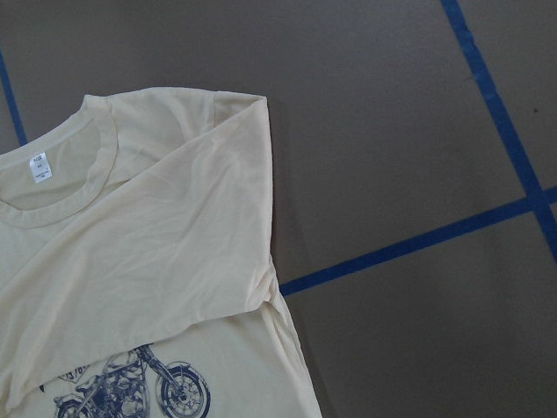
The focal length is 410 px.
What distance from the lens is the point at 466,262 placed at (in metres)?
0.284

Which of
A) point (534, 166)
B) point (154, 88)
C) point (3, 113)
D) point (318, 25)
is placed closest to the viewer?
point (534, 166)

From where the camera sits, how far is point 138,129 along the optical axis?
1.196ft

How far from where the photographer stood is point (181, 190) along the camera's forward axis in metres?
0.352

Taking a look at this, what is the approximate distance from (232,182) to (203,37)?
129mm

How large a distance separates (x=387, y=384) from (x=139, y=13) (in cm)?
37.6

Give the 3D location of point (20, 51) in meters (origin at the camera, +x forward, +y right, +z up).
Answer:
(0.409, -0.261, 0.160)

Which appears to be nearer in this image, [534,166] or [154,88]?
[534,166]

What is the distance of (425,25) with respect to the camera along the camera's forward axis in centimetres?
29.3

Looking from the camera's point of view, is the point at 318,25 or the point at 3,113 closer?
the point at 318,25

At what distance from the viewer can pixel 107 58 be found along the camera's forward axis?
1.239ft

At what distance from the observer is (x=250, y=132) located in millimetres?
326

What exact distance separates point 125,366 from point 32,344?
0.321ft

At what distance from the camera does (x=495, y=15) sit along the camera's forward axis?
0.917ft

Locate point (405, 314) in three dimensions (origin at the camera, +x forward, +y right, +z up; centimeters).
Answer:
(29.7, 9.3, -7.7)

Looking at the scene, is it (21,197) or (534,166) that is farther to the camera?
(21,197)

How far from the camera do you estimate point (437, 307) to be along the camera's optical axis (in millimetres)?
290

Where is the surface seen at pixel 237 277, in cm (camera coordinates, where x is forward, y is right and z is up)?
(32.5, -3.3, -5.4)

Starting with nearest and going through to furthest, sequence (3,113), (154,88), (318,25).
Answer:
(318,25) < (154,88) < (3,113)

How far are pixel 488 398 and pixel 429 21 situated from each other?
269 millimetres

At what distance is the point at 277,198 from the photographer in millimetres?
329

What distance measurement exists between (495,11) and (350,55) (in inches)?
4.03

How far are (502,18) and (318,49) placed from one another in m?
0.129
